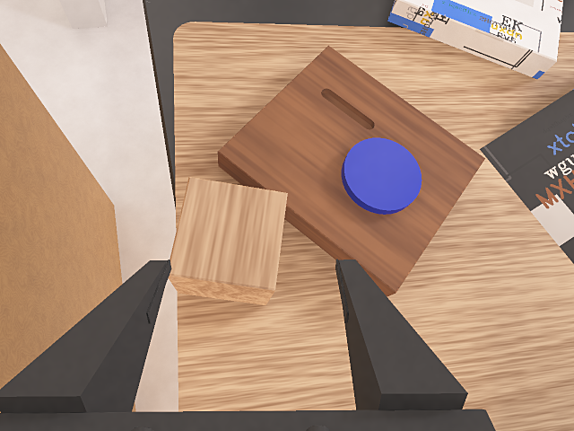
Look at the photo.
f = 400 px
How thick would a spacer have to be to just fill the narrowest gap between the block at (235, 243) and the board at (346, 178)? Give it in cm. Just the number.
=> 0.6
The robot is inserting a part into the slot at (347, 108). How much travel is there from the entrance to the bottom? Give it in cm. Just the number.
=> 0.4
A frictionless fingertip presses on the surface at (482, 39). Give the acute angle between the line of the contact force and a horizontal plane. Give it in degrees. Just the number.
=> 0
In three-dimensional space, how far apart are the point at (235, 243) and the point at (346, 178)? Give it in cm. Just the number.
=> 7.9
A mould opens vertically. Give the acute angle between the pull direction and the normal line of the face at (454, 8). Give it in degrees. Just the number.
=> 0
